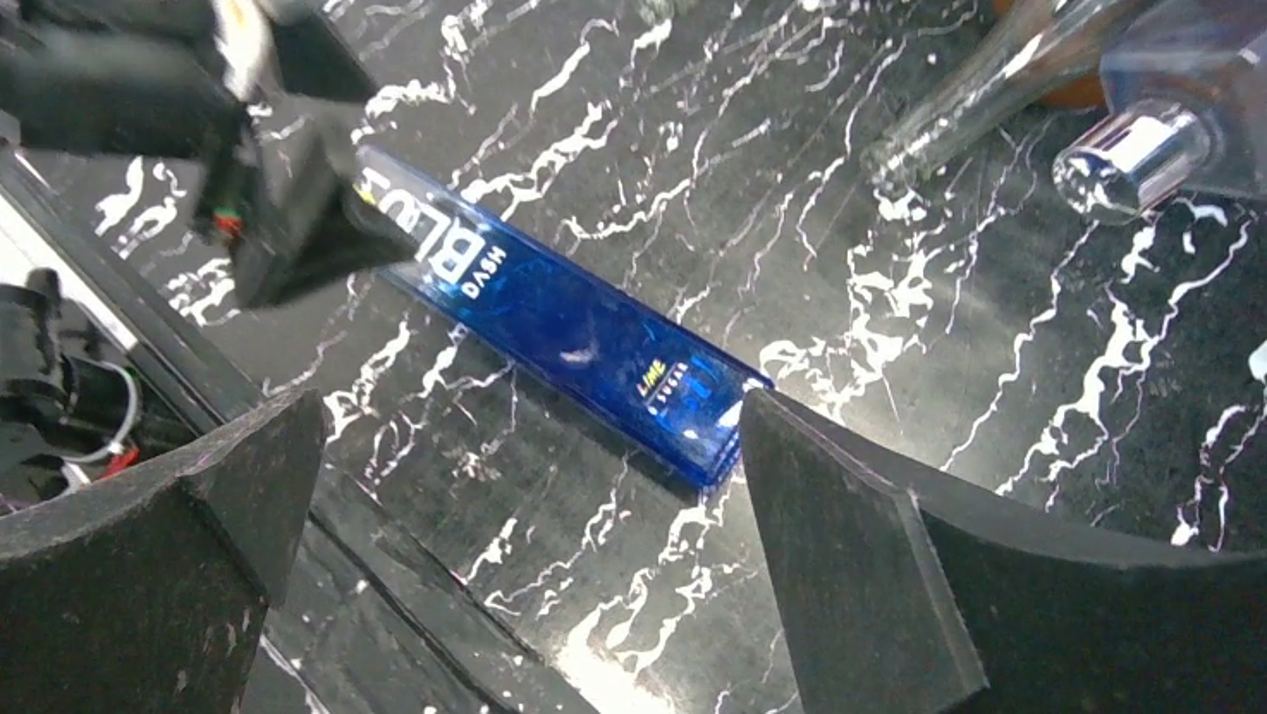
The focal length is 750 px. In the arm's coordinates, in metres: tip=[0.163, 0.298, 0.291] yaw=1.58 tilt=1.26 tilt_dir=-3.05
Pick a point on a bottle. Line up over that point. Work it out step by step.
Bottle: pixel (1178, 138)
Spot straight below the gripper: (657, 528)
Gap right in the picture ≈ 0.201 m
Gap up in the picture ≈ 0.108 m
Picture right, in the arm's axes = (cos(yaw), sin(yaw)) = (cos(1.58), sin(1.58)) = (-0.009, 1.000)
Picture up, in the arm's axes = (-sin(yaw), cos(yaw)) = (-1.000, -0.009)
Move = gap right · picture right + gap up · picture up = 0.201 · (-0.009, 1.000) + 0.108 · (-1.000, -0.009) = (-0.110, 0.200) m
Target = tip + move = (0.163, 0.298) + (-0.110, 0.200) = (0.053, 0.498) m
Distance to move = √((-0.110)² + 0.200²) = 0.228 m
Lined up before the move (within 0.02 m)? 0.228 ≥ 0.02, so no
